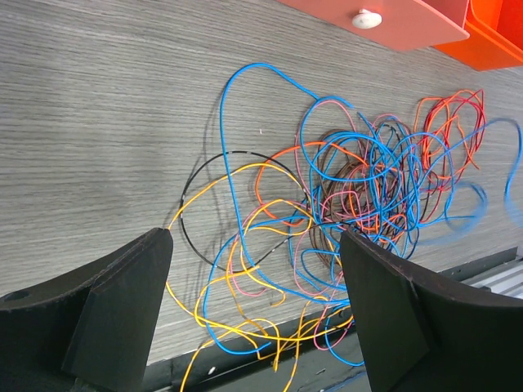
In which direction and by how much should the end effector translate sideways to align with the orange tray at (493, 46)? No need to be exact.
right: 0.24 metres
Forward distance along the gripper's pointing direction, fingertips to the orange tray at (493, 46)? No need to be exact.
0.24 metres
